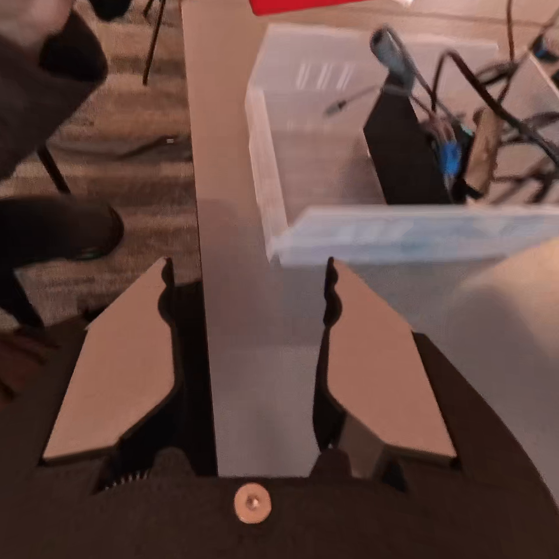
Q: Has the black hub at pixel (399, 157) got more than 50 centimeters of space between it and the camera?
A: No.
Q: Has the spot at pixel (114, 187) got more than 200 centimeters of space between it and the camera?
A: No.
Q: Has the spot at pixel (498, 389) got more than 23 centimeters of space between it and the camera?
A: Yes.
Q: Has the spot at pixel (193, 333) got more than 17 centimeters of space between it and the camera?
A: Yes.
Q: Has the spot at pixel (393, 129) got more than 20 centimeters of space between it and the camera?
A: Yes.
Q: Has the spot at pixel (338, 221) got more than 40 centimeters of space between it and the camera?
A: No.
